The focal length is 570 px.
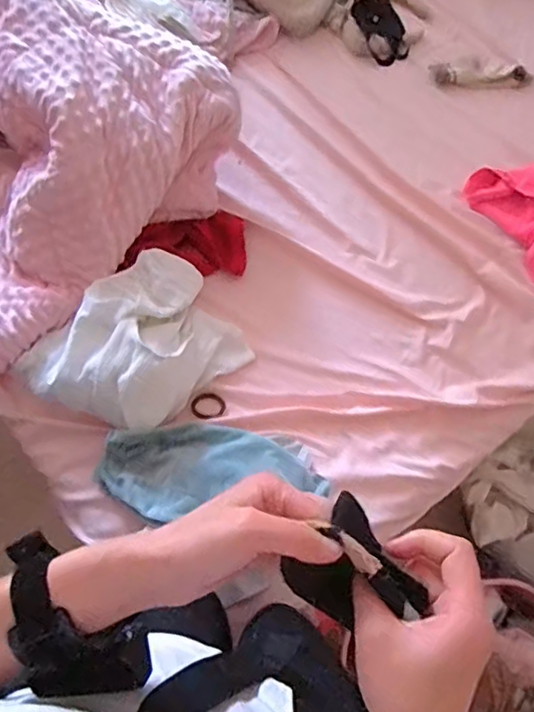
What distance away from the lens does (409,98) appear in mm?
1007

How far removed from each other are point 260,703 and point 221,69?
2.619 ft

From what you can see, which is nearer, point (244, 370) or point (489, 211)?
point (244, 370)

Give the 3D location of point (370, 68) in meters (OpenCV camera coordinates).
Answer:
(0.189, -0.524, 1.027)

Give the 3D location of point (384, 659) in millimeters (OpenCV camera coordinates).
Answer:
(61, 159, 298)

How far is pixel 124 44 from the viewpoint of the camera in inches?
30.64

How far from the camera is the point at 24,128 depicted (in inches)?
28.94

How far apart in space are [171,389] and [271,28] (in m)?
0.714

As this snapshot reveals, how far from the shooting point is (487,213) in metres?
0.908

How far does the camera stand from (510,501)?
110.5 cm

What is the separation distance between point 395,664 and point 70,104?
0.684m

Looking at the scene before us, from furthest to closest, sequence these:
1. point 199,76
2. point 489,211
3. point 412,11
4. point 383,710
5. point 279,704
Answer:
point 412,11
point 489,211
point 199,76
point 279,704
point 383,710

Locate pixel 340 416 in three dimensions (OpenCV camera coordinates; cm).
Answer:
(10.3, 8.4, 79.3)

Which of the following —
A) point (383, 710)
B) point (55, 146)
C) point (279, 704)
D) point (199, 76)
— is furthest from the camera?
point (199, 76)

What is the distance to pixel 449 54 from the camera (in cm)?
103.3

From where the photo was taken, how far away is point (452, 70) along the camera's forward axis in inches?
40.06

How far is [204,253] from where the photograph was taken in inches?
33.64

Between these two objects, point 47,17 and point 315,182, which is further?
point 315,182

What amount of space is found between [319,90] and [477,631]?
36.93 inches

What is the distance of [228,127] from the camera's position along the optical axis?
0.827 metres

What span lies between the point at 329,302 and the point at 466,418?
0.260 metres

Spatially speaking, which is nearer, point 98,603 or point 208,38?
point 98,603

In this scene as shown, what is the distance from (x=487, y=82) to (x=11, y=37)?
781 millimetres
